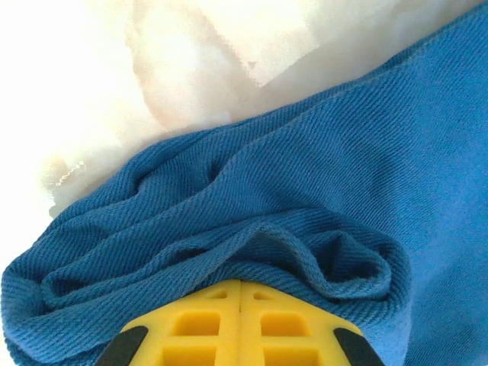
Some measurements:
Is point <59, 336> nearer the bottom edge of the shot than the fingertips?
Yes

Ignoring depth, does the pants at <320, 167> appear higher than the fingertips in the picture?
Yes

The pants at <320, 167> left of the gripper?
No

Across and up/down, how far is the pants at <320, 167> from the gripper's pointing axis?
26 millimetres right; 33 millimetres up

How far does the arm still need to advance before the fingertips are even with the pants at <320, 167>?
24 millimetres

